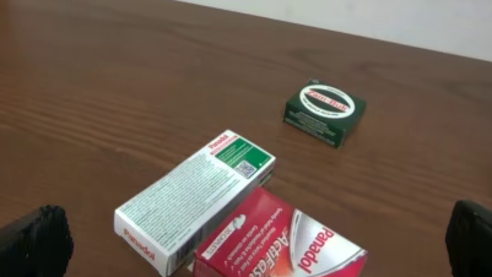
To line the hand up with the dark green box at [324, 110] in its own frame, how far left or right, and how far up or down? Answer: right by 7.2 centimeters and down by 12.1 centimeters
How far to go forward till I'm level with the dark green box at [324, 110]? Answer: ~26.3 centimeters
